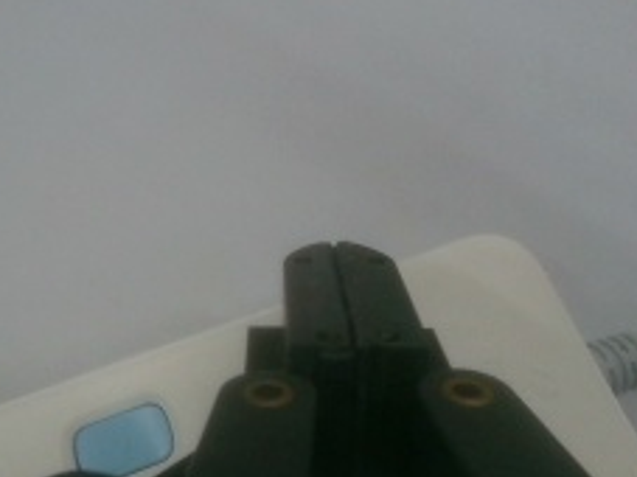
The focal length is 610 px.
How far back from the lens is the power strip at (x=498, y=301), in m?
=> 0.131 m
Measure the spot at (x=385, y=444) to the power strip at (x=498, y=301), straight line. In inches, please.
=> 2.3 in
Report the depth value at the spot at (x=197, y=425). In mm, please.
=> 115 mm
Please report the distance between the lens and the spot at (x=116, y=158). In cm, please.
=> 17.2 cm
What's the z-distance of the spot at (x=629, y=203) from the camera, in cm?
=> 17.8 cm
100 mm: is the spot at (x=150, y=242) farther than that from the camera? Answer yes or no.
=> yes
